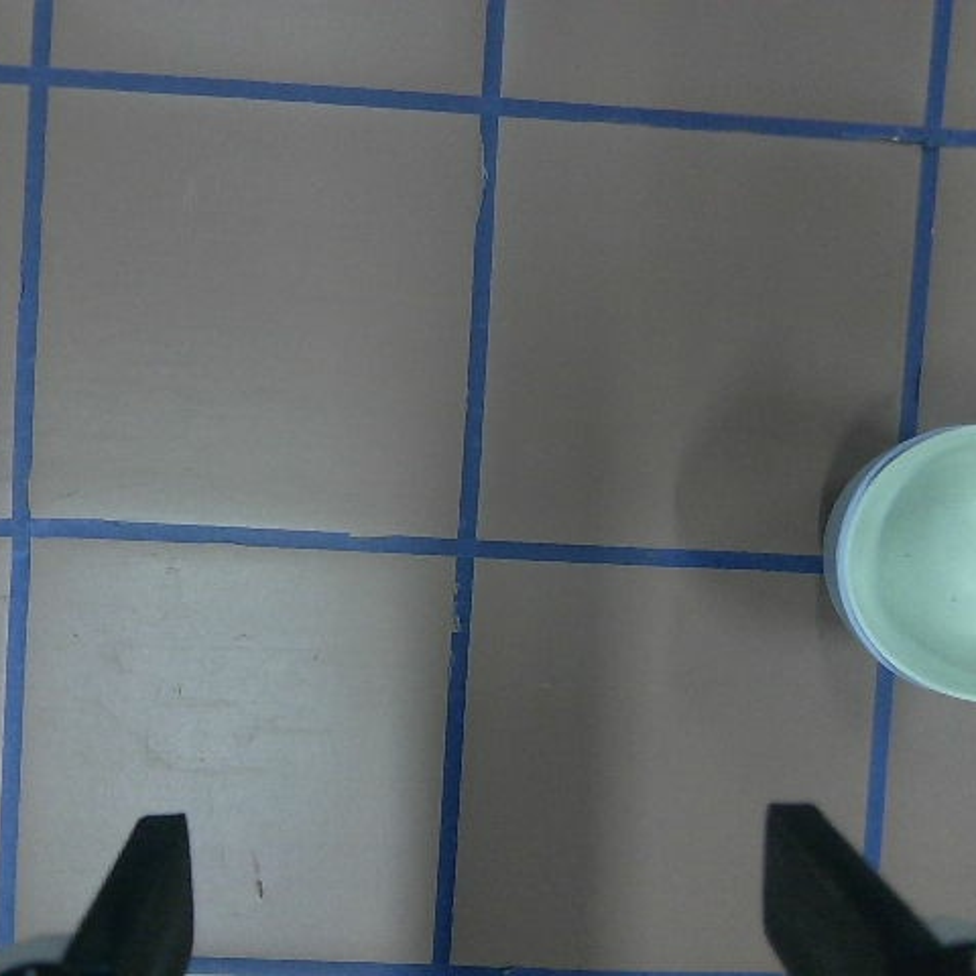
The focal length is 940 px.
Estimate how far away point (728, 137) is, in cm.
50.6
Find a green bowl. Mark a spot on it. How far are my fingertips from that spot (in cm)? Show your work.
Where the fingertips would meet: at (470, 829), depth ≈ 16.0 cm
Green bowl: at (936, 527), depth ≈ 51.2 cm
Ahead = object depth − fingertip depth = 51.2 − 16.0 = 35.2 cm
Right of the fingertips ≈ 28.0 cm
Down from the fingertips ≈ -3.6 cm
Distance = √(ahead² + right² + down²) = √(35.2² + 28.0² + (-3.6)²) = 45.1 cm
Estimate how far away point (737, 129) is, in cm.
50.6
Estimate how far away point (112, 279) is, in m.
0.499
